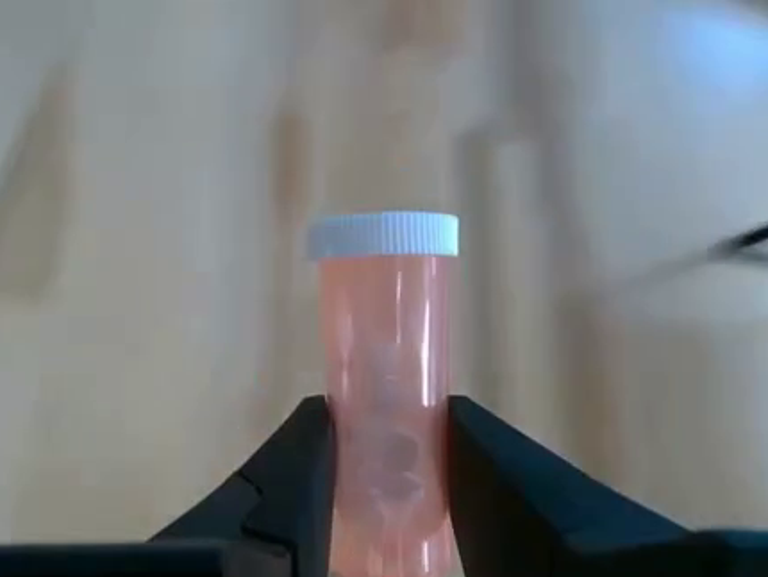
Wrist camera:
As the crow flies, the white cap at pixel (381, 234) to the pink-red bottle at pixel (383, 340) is 17 millimeters.
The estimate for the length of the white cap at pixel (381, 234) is 26 millimeters.
